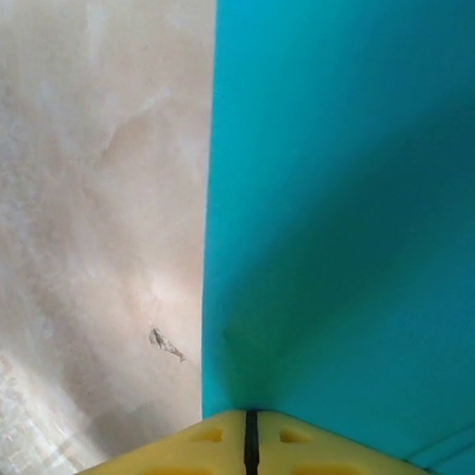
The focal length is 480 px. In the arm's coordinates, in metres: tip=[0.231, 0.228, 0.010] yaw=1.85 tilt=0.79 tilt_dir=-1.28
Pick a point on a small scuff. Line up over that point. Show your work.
Small scuff: at (157, 338)
Spot straight below the gripper: (261, 430)
Gap right in the image: about -0.035 m
Gap up in the image: about 0.005 m
Image right, in the arm's axes = (cos(yaw), sin(yaw)) = (cos(1.85), sin(1.85)) = (-0.276, 0.961)
Image up, in the arm's axes = (-sin(yaw), cos(yaw)) = (-0.961, -0.276)
Move = gap right * image right + gap up * image up = -0.035 * (-0.276, 0.961) + 0.005 * (-0.961, -0.276) = (0.005, -0.035) m
New position = tip + move = (0.231, 0.228) + (0.005, -0.035) = (0.236, 0.193) m
Length of the move = sqrt(0.005^2 + (-0.035)^2) = 0.035 m
Lined up already (within 0.02 m)? 0.035 >= 0.02, so no
